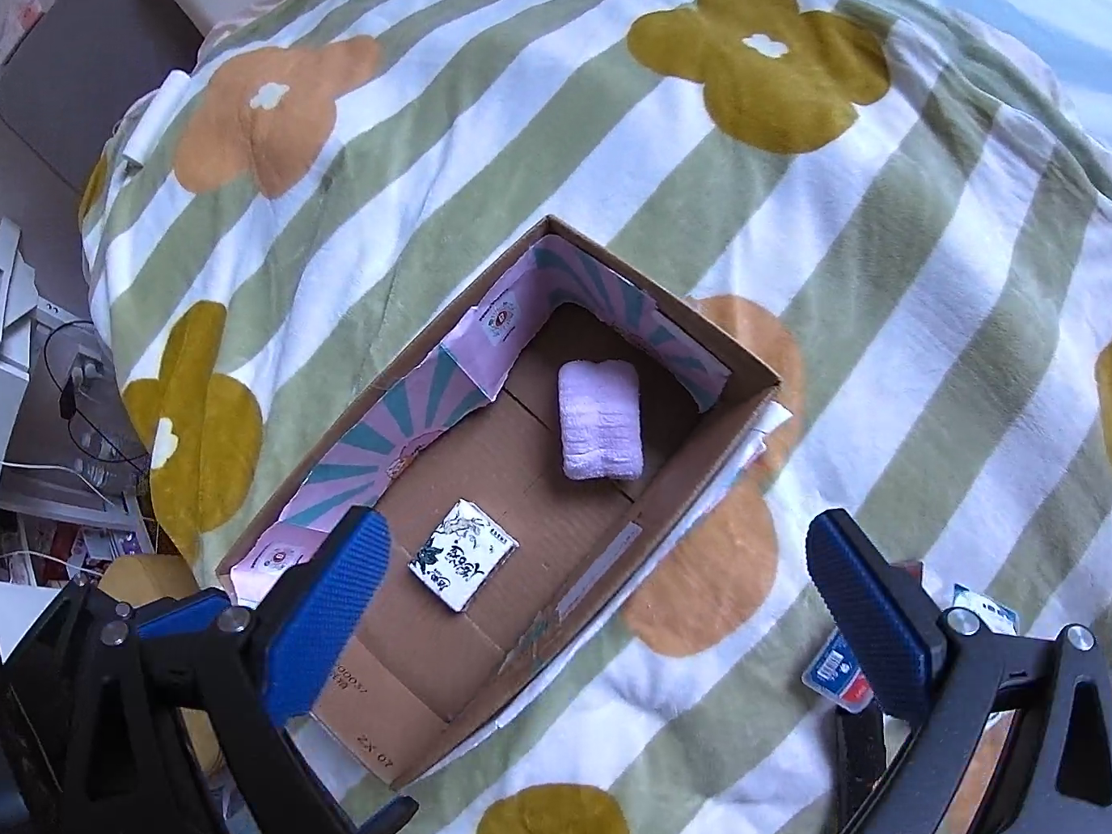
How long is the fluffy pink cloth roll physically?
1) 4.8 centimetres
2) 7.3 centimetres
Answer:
2) 7.3 centimetres
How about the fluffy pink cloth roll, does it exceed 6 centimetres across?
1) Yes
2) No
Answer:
2) No
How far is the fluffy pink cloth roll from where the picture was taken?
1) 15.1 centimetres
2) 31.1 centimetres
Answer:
2) 31.1 centimetres
